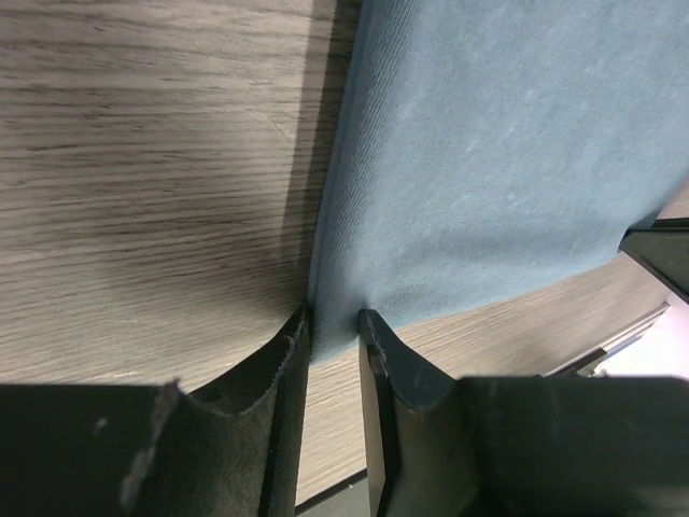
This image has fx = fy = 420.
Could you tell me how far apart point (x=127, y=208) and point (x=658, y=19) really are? Approximately 7.3 in.
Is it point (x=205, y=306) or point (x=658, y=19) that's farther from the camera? Point (x=658, y=19).
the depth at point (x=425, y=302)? Approximately 7.3 in.
